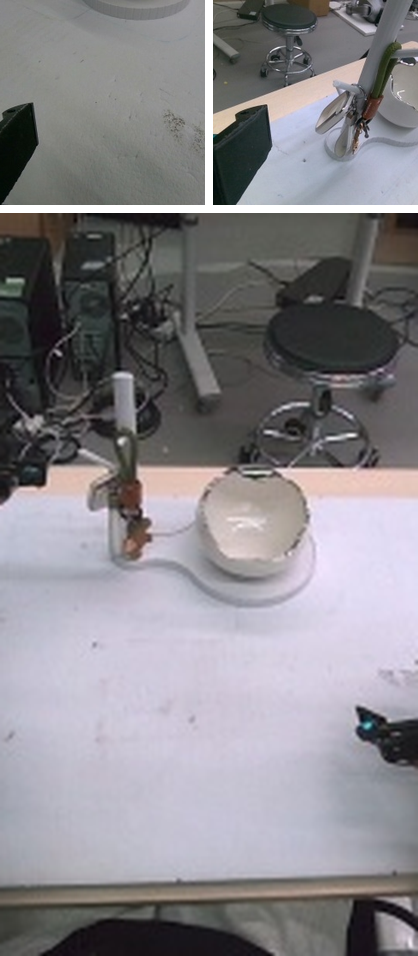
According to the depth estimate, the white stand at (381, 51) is 0.17 metres from the camera.
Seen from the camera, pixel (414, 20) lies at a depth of 2.51 metres.
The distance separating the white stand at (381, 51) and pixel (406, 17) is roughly 2.93 metres.
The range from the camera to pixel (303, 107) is 0.37 metres.
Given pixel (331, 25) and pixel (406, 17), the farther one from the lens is pixel (406, 17).
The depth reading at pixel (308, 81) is 0.45 metres.
